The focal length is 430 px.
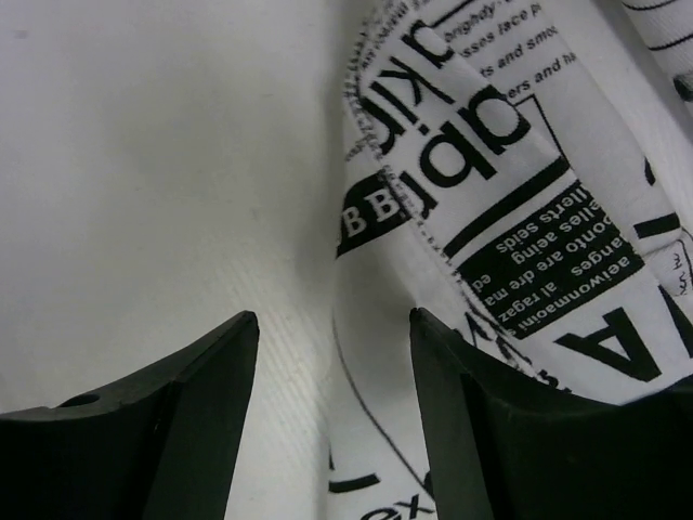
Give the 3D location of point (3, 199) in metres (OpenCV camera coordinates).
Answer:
(-0.150, -0.027, 0.184)

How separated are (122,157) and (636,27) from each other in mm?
200

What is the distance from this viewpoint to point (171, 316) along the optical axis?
0.631ft

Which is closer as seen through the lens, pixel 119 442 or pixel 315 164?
pixel 119 442

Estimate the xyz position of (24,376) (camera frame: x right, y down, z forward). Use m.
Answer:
(-0.157, 0.055, 0.205)

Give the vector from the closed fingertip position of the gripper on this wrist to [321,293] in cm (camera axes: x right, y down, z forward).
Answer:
(-0.7, -0.6, 3.5)

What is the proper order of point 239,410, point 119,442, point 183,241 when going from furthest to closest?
point 183,241
point 239,410
point 119,442

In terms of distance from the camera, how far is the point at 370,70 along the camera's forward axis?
0.14m

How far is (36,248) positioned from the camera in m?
0.19

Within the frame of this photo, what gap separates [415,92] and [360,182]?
3.5 centimetres

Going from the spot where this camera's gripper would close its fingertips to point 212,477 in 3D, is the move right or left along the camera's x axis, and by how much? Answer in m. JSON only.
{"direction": "left", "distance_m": 0.027}

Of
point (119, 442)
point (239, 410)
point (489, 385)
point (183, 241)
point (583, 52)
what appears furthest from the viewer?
point (183, 241)

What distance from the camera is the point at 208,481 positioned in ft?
0.31

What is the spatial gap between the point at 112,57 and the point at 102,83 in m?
0.01

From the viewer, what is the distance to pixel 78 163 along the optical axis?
0.18m

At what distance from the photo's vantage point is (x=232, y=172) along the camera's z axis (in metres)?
0.17

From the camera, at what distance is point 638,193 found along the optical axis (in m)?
0.15

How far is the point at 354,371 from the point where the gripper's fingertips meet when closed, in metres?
0.03

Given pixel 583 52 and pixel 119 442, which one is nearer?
pixel 119 442

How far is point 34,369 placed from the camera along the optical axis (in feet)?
0.67

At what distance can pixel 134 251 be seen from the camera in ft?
0.61

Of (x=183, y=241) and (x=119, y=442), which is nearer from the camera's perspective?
(x=119, y=442)

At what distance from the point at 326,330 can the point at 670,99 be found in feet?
0.53

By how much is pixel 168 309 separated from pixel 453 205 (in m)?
0.13

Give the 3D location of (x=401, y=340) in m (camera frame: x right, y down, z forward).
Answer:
(0.019, 0.029, 0.158)

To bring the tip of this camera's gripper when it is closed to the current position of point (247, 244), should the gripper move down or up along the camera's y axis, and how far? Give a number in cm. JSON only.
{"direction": "up", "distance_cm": 2.7}
